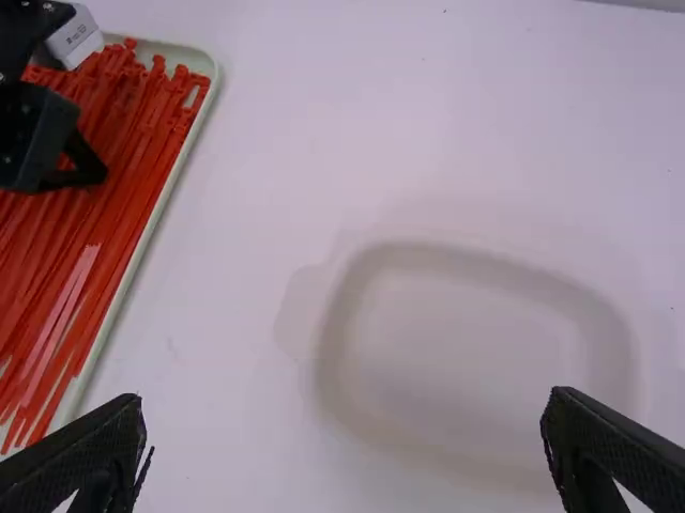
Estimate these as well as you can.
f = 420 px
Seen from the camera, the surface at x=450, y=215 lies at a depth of 12.4 in.
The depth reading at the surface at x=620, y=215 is 12.0 in.
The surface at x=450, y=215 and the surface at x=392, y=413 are 5.8 in apart.
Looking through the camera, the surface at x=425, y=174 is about 12.9 in away.
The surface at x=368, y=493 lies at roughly 10.4 in from the camera.
